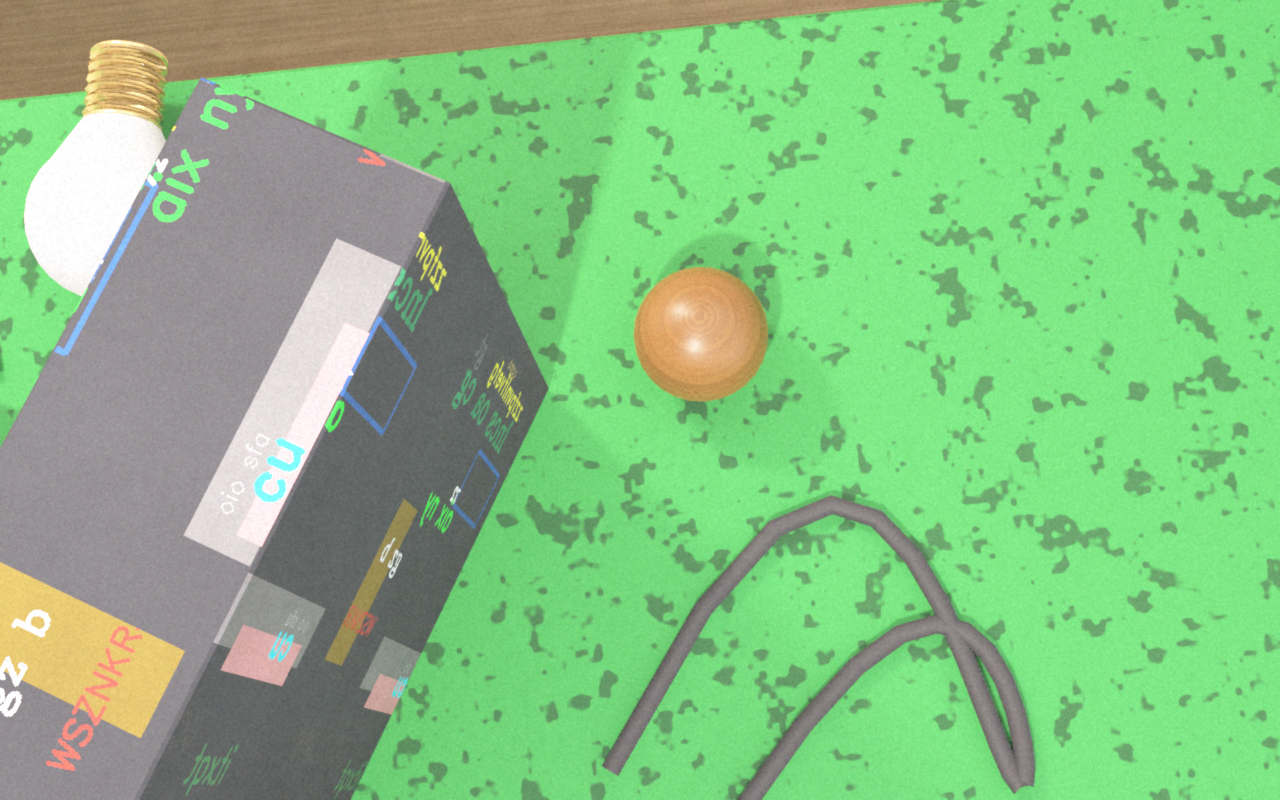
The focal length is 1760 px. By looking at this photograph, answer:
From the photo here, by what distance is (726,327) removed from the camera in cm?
54.0

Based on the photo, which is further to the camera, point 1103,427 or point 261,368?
point 1103,427

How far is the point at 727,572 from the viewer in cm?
55.9

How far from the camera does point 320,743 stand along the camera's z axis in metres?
0.488

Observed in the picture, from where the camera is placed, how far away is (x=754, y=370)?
1.815 ft

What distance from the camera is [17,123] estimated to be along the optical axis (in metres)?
0.614

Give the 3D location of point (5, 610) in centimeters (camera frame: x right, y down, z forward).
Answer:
(-13.4, 4.5, 37.3)

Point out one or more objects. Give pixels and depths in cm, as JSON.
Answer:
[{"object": "bulb", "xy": [98, 163], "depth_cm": 55.4}]

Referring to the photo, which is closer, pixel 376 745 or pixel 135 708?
pixel 135 708

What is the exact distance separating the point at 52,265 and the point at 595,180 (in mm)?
178

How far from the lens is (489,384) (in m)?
0.501

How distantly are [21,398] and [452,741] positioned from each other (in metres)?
0.187

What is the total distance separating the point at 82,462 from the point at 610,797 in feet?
0.761

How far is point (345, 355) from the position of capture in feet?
1.251

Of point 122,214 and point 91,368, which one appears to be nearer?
point 91,368

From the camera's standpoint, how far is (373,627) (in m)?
0.490

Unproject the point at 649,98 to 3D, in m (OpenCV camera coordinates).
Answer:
(0.003, -0.103, 0.602)

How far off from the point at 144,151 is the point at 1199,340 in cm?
34.6
